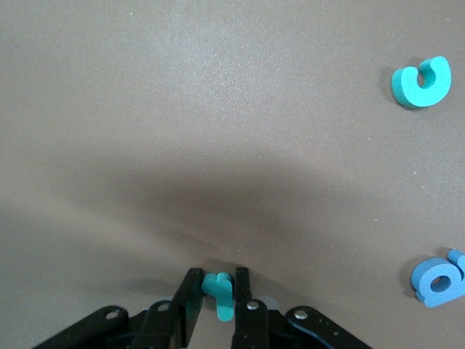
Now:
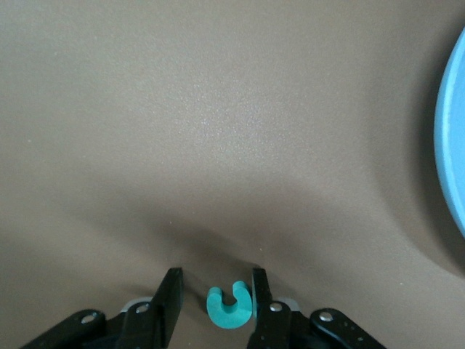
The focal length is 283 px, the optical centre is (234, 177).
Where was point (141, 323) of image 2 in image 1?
on the gripper
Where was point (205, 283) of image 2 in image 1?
[387, 65]
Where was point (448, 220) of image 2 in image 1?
out of view
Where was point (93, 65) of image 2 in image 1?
out of view
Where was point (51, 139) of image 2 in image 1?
out of view
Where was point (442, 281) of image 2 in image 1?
out of view
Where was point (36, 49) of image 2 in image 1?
out of view
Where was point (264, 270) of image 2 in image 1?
on the gripper
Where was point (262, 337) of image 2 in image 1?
on the gripper
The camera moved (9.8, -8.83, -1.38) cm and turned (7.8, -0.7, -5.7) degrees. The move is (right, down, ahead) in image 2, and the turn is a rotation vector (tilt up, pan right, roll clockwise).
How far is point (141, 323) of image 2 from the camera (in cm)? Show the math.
Same point in image 1: it moves with the camera, so can't triangulate
Depth ≈ 10.5 cm
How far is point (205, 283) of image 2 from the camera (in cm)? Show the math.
Same point in image 1: (387, 65)
Lens distortion: small
With the camera's turn undone = (387, 65) rotated by (-7.8, 0.7, 5.7) degrees = (394, 122)
Parallax in x = 394 - 205 = 189 px
Pixels from centre = 394 - 234 = 160 px
Depth = (focal length * move right - pixels from centre * move ahead) / parallax = (283 * 9.8 - 160 * (-1.38)) / 189 = (2773.4 - (-220.8)) / 189 = 2994.2 / 189 = 15.8 cm
